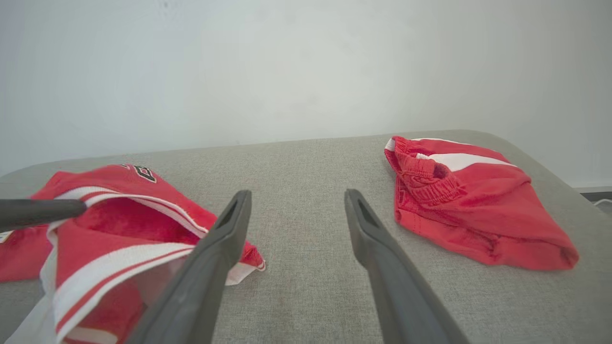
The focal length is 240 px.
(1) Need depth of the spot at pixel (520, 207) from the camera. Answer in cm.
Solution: approximately 20.6 centimeters
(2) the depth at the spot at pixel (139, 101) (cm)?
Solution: approximately 53.9 centimeters
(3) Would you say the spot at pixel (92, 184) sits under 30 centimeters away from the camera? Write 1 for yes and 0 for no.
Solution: 1
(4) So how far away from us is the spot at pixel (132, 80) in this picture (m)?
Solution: approximately 0.512 meters
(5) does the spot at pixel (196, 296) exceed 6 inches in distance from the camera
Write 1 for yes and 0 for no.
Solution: 0
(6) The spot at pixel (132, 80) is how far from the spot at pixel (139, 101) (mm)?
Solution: approximately 49 millimeters
